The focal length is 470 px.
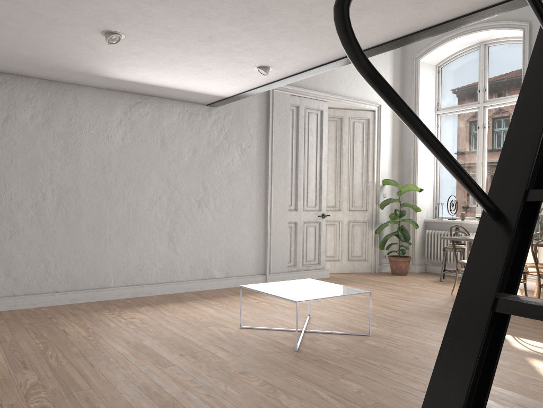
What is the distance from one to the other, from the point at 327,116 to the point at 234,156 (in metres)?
1.91

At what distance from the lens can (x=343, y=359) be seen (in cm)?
352

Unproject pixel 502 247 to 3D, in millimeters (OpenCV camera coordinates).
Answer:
(468, 80, 950)

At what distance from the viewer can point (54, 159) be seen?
5182 mm

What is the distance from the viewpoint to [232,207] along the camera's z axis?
6.52m

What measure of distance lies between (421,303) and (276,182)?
104 inches

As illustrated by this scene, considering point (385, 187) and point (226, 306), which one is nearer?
point (226, 306)

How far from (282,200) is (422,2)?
4249 mm

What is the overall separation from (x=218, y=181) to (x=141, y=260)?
1461 mm

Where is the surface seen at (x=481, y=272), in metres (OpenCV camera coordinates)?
(0.43, 0.13, 0.96)

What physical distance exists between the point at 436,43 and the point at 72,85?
5.89 m

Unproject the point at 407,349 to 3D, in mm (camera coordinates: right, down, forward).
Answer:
(1099, 1139, 3800)

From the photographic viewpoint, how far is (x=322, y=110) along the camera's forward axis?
24.6ft

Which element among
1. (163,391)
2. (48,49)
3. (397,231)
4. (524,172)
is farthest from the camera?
(397,231)

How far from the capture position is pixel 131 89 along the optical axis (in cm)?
547

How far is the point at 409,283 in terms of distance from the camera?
23.3ft

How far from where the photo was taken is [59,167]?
5.21 m

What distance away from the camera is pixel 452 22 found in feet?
10.8

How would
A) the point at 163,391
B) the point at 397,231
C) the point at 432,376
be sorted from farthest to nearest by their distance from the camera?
the point at 397,231
the point at 163,391
the point at 432,376

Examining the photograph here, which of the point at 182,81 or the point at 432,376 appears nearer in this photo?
the point at 432,376

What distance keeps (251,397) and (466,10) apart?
2.84 m

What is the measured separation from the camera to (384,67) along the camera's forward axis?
27.2ft

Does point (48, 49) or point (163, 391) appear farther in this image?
point (48, 49)
